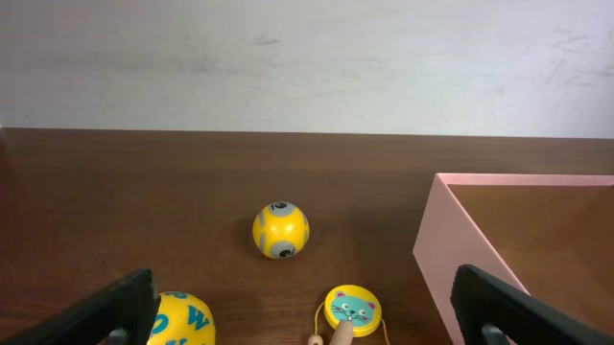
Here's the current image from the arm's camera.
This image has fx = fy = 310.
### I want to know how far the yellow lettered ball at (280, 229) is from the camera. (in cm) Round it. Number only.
30

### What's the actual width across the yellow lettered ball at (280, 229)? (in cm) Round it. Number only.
6

